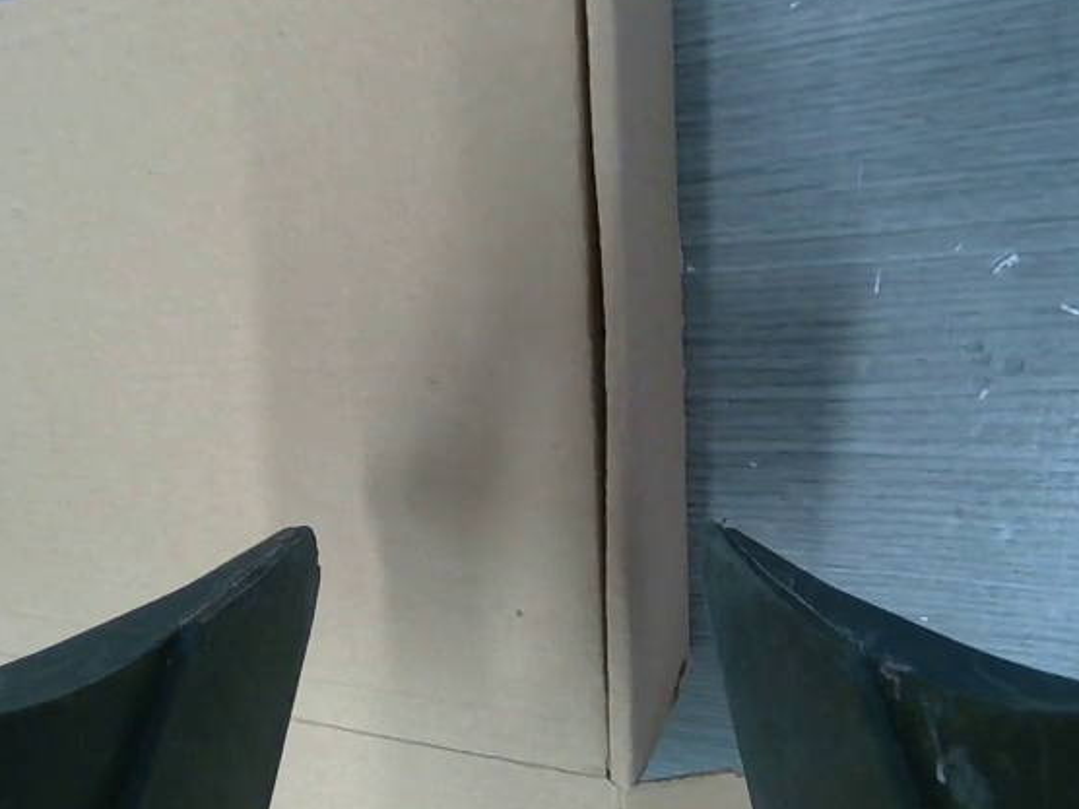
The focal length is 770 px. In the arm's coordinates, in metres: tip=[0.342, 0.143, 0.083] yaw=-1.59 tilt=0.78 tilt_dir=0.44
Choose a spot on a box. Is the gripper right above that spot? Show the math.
Box: pixel (280, 249)
Going straight down, the gripper lands at: (518, 527)
Gap right in the picture ≈ -0.055 m
Gap up in the picture ≈ 0.057 m
Picture right, in the arm's axes = (cos(yaw), sin(yaw)) = (cos(-1.59), sin(-1.59)) = (-0.019, -1.000)
Picture up, in the arm's axes = (-sin(yaw), cos(yaw)) = (1.000, -0.019)
Move = gap right × picture right + gap up × picture up = -0.055 × (-0.019, -1.000) + 0.057 × (1.000, -0.019) = (0.058, 0.054) m
Goal = tip + move = (0.342, 0.143) + (0.058, 0.054) = (0.400, 0.197) m
Distance to move = √(0.058² + 0.054²) = 0.079 m
Lined up (within 0.02 m)? 0.079 ≥ 0.02, so no
